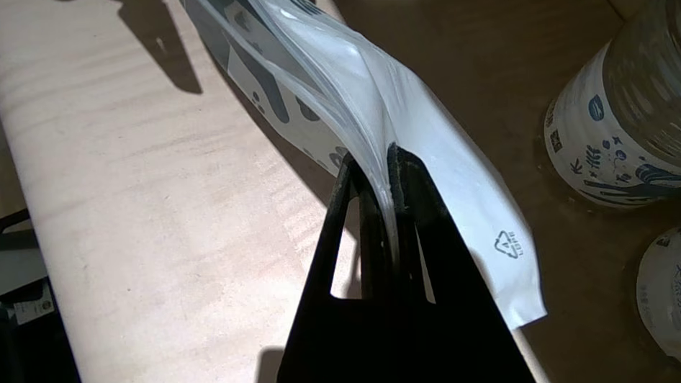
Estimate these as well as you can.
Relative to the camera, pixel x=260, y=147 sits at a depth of 0.251 meters.
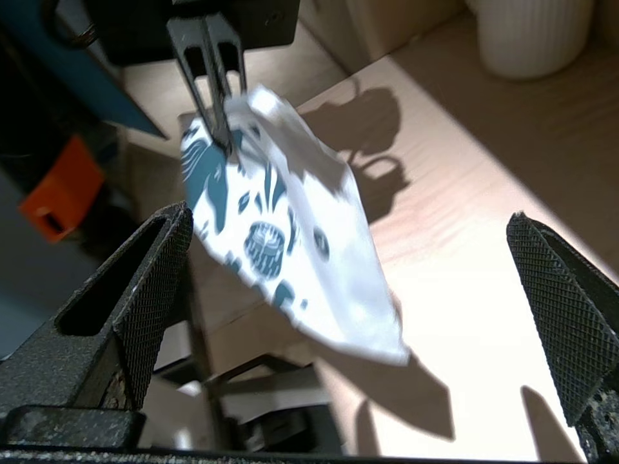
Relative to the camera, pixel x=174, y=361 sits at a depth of 0.521 meters.
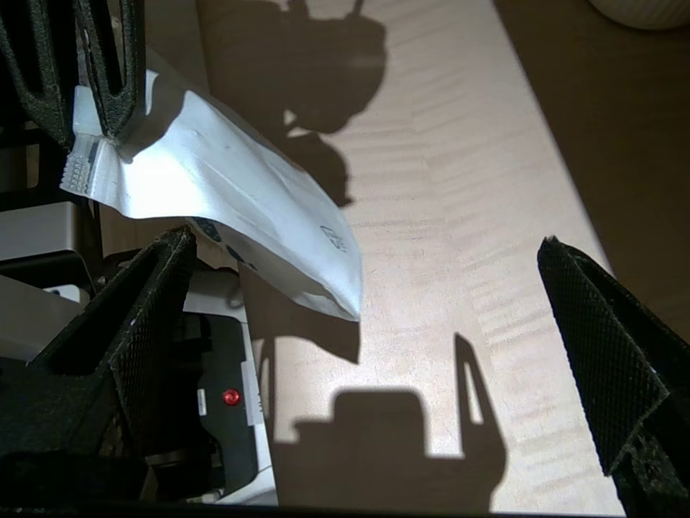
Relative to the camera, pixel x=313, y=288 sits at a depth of 0.148 meters.
